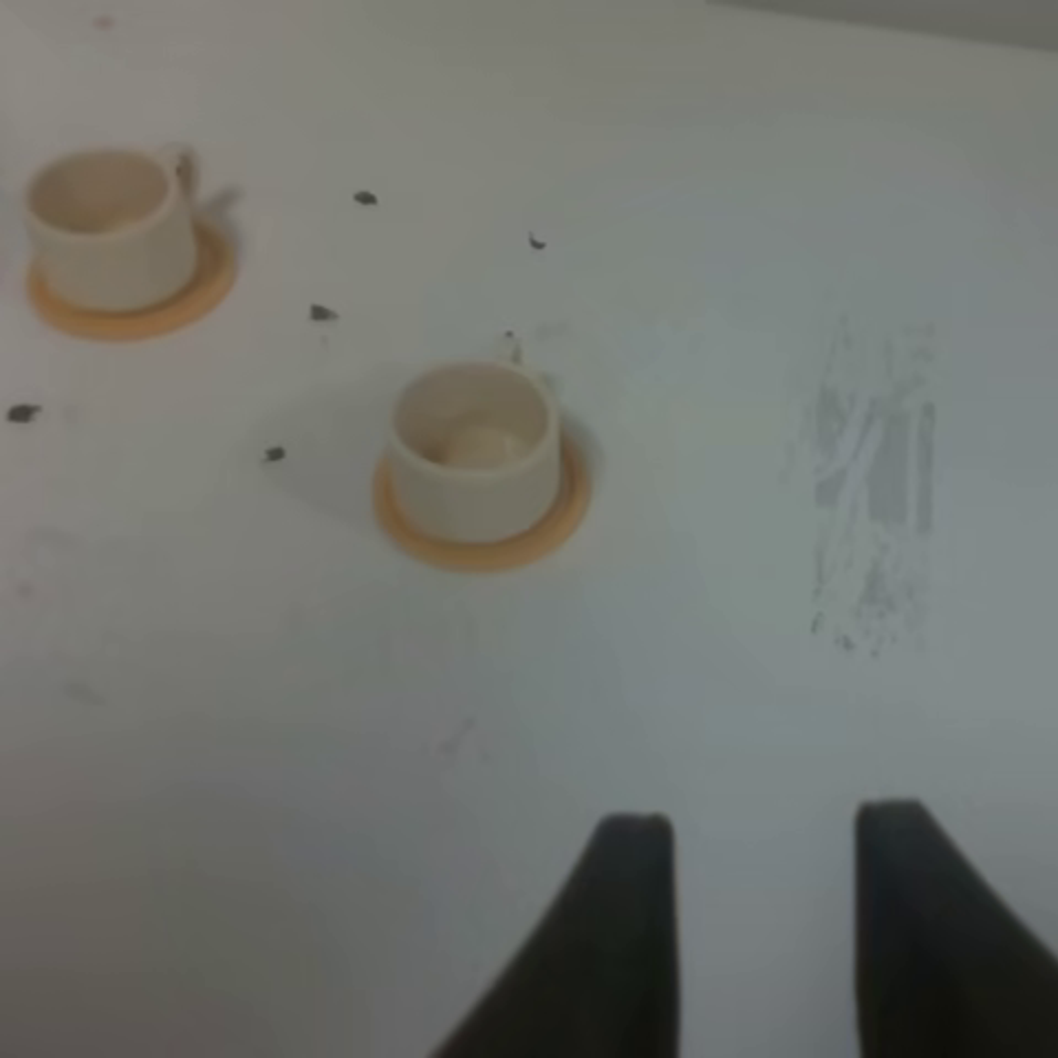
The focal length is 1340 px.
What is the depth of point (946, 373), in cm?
53.2
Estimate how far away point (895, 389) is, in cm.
52.4
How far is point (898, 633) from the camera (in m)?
0.448
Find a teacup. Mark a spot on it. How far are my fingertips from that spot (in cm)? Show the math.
Where the fingertips would meet: at (737, 865), depth ≈ 12.0 cm
Teacup: at (111, 214), depth ≈ 51.5 cm
Forward = object depth − fingertip depth = 51.5 − 12.0 = 39.5 cm
Right of the fingertips ≈ -23.0 cm
Down from the fingertips ≈ -15.0 cm
Distance = √(forward² + right² + down²) = √(39.5² + (-23.0)² + (-15.0)²) = 48.1 cm
